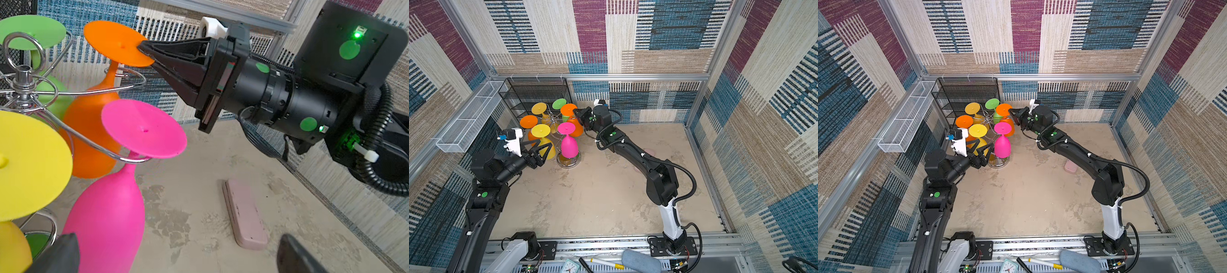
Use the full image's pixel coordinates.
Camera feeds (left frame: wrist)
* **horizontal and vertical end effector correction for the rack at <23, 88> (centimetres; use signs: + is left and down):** 12.7, -0.5
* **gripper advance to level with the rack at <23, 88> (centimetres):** 12.9
